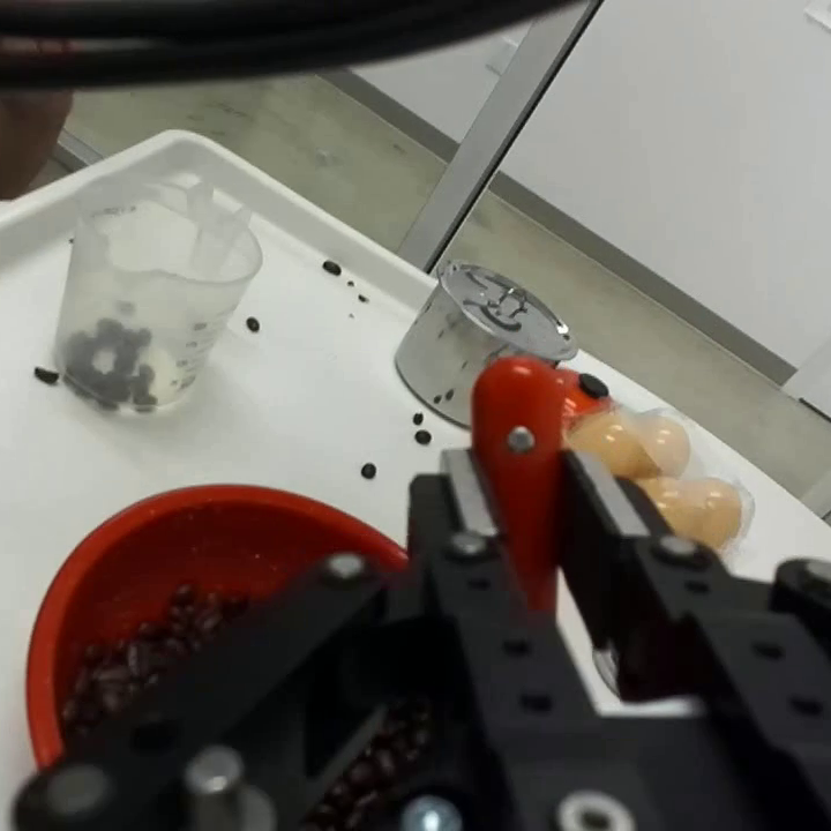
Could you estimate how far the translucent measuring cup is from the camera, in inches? 13.7 inches
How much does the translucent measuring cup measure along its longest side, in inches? 4.7 inches
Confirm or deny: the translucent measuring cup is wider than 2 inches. yes
